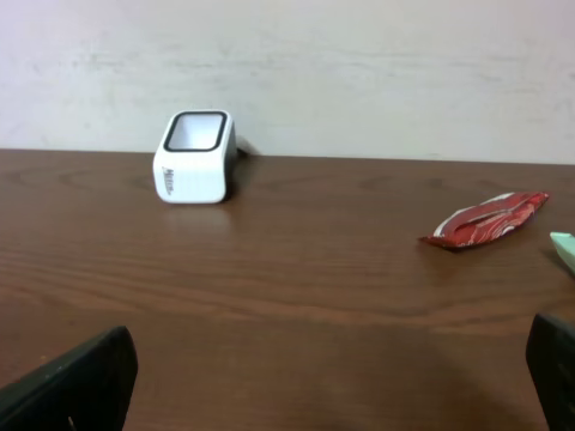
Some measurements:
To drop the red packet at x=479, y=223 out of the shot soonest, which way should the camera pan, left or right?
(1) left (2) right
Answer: (1) left
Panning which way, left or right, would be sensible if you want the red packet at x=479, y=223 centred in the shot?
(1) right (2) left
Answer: (1) right
